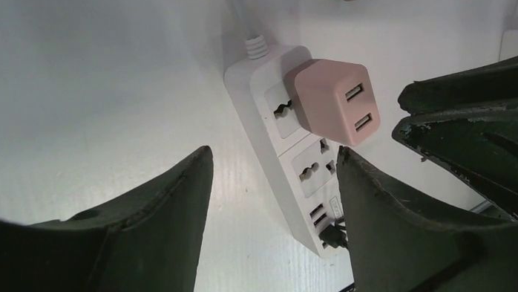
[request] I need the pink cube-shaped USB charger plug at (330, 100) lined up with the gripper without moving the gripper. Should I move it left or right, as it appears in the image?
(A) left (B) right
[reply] A
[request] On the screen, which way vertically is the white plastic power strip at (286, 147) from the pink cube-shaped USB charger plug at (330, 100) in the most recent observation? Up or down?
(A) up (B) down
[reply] B
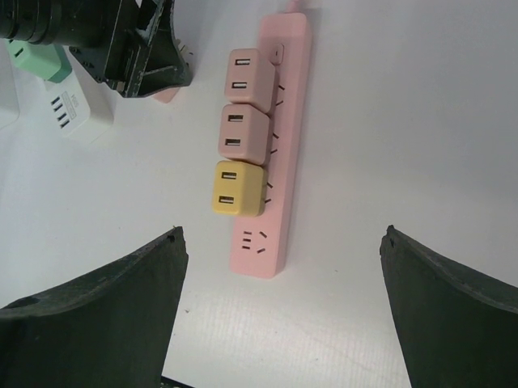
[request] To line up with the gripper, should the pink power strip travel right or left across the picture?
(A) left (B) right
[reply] B
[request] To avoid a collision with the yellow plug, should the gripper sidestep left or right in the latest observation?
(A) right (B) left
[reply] A
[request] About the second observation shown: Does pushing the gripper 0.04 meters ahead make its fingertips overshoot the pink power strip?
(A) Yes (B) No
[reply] B
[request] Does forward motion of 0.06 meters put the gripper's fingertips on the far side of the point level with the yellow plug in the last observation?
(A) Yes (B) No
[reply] B
